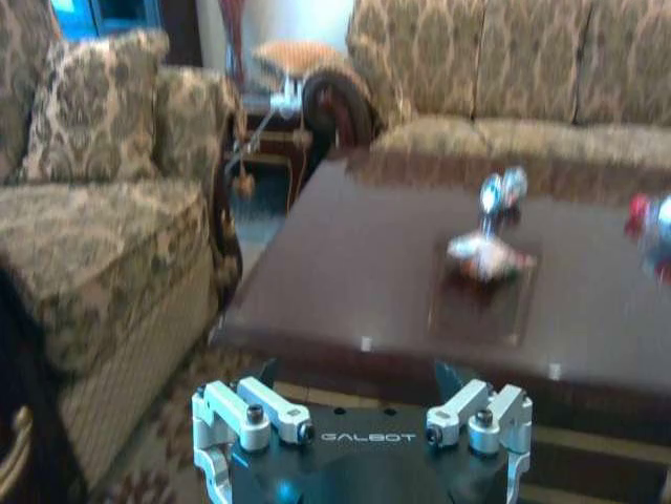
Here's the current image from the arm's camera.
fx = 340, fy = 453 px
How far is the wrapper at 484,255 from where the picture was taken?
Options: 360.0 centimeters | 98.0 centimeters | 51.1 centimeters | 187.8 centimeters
51.1 centimeters
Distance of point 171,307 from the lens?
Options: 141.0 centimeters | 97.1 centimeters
97.1 centimeters
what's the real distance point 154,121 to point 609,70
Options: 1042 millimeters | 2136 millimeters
2136 millimeters
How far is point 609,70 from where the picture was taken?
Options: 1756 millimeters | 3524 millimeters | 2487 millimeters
1756 millimeters
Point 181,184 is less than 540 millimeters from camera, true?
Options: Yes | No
No
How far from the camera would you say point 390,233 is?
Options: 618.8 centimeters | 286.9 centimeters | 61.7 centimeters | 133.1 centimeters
61.7 centimeters
